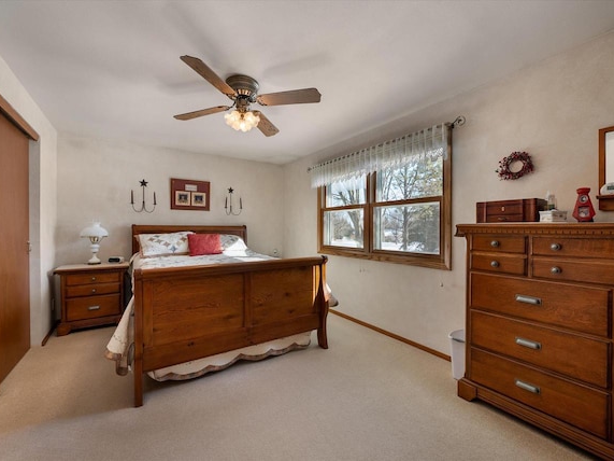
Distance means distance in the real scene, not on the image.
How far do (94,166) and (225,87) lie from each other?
9.34 feet

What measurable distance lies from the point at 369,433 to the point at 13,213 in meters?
3.17

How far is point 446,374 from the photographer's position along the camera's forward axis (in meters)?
2.35

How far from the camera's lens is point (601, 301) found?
4.83 ft

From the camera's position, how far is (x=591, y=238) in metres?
1.51

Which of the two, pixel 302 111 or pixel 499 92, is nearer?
pixel 499 92

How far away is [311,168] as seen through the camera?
438 centimetres

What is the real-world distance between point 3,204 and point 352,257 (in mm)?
3376

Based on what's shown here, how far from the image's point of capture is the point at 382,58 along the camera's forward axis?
6.53ft

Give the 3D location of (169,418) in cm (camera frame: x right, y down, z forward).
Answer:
(-86, 117, 175)

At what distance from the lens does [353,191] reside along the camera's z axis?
149 inches

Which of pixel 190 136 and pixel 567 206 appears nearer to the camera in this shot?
pixel 567 206

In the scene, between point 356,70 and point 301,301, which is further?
point 301,301

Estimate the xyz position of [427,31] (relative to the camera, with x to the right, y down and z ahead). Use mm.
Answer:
(715, -1182, 1724)

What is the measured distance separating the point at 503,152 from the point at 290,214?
3.32 metres

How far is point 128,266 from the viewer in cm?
346

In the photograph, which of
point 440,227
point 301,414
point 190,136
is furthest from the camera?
point 190,136

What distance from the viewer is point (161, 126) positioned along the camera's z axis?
3.25 metres

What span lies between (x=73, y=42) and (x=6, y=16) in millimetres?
296

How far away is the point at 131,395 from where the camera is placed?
1.98 meters

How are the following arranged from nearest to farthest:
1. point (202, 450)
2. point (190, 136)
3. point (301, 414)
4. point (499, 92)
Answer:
point (202, 450)
point (301, 414)
point (499, 92)
point (190, 136)

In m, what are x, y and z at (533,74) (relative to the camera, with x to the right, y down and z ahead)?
(1.64, -1.13, 2.12)

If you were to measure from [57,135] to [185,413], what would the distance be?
3.70 metres
